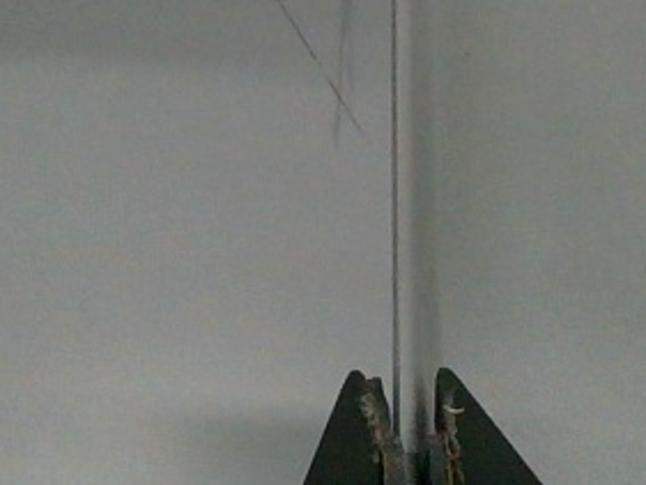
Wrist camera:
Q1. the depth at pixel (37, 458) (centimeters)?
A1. ~90.8 cm

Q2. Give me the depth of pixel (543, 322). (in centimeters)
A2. ~11.5 cm

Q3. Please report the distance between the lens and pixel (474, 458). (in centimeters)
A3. ~8.3 cm

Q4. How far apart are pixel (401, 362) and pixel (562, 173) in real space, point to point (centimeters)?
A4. ~3.4 cm

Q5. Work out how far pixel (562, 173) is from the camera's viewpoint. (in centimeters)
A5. ~12.4 cm

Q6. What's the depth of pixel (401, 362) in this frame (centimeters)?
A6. ~11.3 cm

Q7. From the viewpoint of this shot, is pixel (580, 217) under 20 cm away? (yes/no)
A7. yes

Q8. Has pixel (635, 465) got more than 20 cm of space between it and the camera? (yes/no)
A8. no

